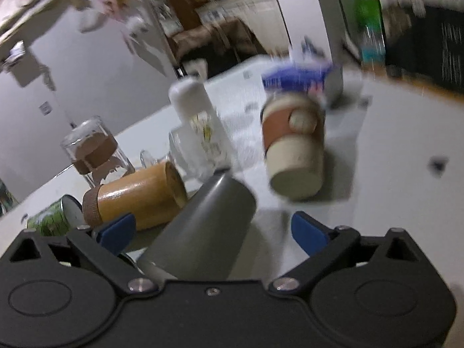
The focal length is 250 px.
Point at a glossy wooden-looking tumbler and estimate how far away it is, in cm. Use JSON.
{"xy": [140, 197], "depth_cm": 25.9}
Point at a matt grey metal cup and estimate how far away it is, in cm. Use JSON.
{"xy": [207, 221], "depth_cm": 19.0}
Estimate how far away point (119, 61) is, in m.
1.062
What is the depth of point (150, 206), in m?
0.259
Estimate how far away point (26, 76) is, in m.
0.873
